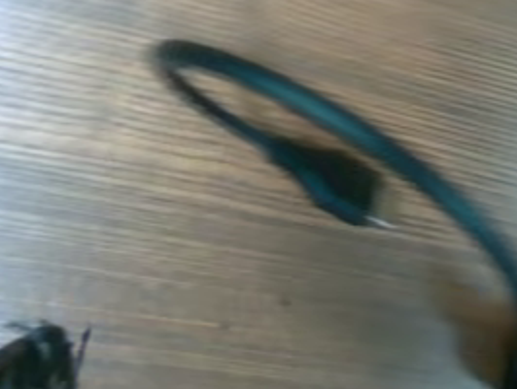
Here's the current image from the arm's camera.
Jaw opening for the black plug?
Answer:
23 mm
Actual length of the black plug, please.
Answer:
47 mm
